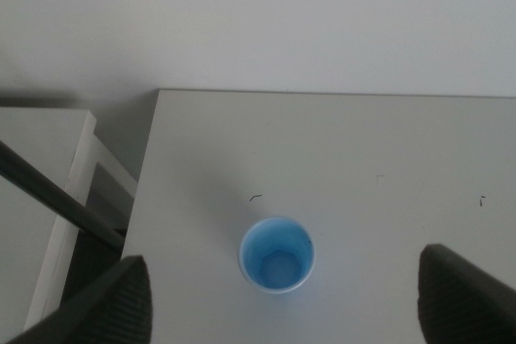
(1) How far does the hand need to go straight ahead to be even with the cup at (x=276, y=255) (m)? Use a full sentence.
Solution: Counting only the direction the gripper points, the cup at (x=276, y=255) is ahead of the jaw tips by 0.319 m.
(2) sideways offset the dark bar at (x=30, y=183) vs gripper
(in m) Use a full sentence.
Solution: The side-to-side move that centers the gripper on the dark bar at (x=30, y=183) is 0.192 m left.
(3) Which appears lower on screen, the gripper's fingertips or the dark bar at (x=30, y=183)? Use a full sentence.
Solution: In the picture, the gripper's fingertips appear lower than the dark bar at (x=30, y=183).
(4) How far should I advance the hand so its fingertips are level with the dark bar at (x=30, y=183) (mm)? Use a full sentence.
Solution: Along where the gripper points, the separation between its tips and the dark bar at (x=30, y=183) is 216 mm.
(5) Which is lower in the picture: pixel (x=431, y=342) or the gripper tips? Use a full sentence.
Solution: Pixel (x=431, y=342) is lower in the picture.
